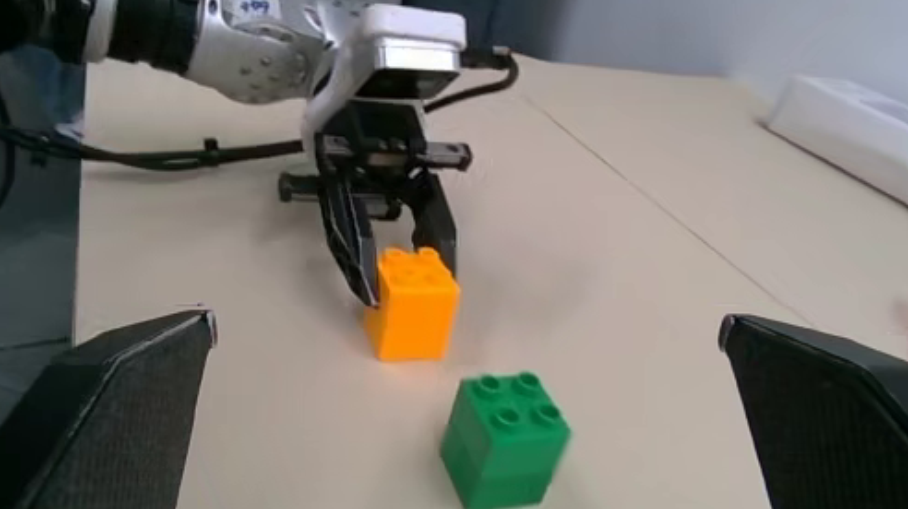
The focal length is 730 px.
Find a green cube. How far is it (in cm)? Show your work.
Position in the image: (504, 441)
Edge pixels: (495, 377), (515, 506)
Span in pixels = sqrt((515 - 495)^2 + (506 - 377)^2) = 131 px
Physical span ≈ 4.6 cm
Depth = focal length * physical span / span in pixels = 730 * 4.6 / 131 = 25.6 cm
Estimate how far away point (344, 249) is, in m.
0.319
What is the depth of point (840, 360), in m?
0.075
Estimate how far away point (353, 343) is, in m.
0.322
